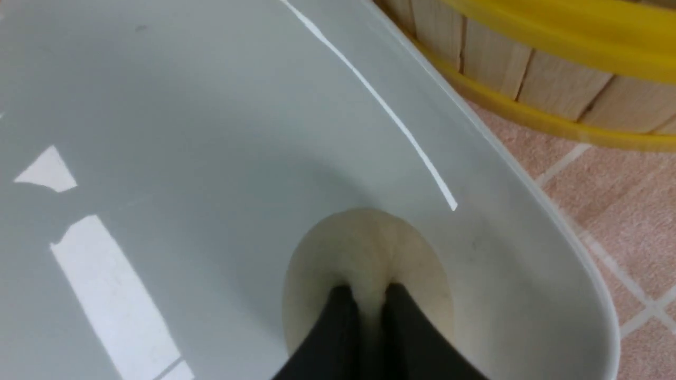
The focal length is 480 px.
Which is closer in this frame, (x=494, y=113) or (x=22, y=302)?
(x=494, y=113)

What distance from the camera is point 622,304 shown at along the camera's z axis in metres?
0.145

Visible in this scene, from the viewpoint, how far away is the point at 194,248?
0.174 metres

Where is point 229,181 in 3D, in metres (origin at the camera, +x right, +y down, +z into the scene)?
(-0.043, -0.006, 0.175)

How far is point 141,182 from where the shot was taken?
18.4cm

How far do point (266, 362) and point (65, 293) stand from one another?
87mm

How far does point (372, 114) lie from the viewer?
0.161 meters

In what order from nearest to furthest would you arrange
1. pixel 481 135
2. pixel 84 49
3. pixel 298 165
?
pixel 481 135 → pixel 298 165 → pixel 84 49

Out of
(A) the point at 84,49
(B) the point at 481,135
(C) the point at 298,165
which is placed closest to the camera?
(B) the point at 481,135

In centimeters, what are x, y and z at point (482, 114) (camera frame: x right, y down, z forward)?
(4.4, -2.8, 15.8)

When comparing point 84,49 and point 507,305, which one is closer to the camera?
point 507,305

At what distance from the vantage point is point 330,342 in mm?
88

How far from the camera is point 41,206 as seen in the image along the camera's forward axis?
0.193 meters

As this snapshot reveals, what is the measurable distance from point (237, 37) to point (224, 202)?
0.207 feet

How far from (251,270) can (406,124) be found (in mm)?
73

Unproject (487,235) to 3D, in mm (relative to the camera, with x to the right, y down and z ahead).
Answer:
(42, 11, 144)

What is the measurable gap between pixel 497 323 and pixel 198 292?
0.335 feet

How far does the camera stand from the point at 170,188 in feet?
0.592

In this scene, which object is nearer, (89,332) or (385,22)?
(385,22)

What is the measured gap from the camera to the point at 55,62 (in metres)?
0.202

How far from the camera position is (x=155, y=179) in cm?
18.3

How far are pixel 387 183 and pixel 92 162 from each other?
119 millimetres
